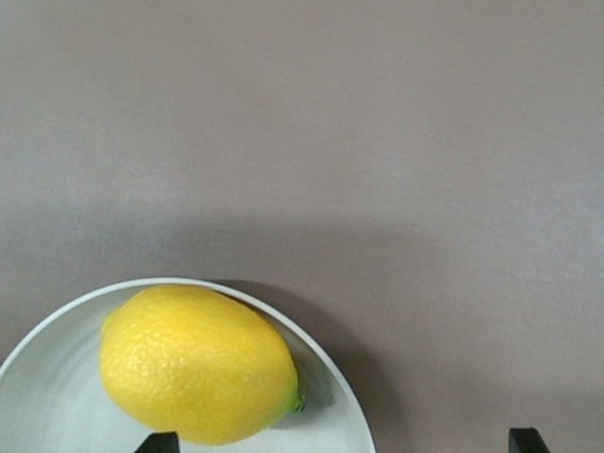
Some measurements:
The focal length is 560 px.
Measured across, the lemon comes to 7.8 centimetres.
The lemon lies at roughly 22.2 centimetres from the camera.
